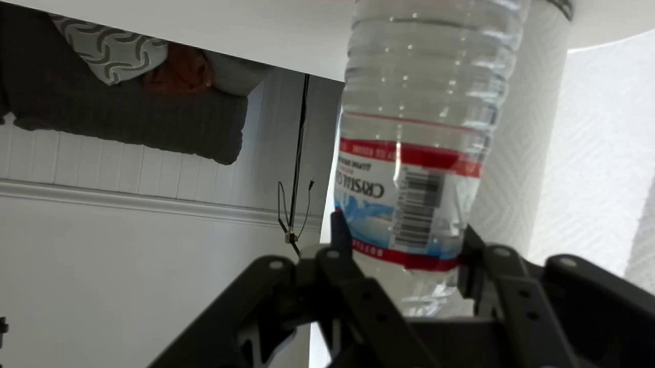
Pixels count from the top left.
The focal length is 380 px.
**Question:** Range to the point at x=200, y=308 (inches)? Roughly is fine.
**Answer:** Close to 72 inches.

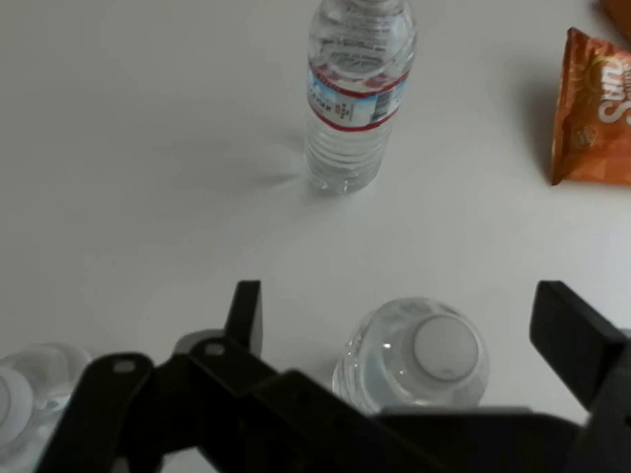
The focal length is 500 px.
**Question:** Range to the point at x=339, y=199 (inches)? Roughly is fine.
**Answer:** Close to 16 inches.

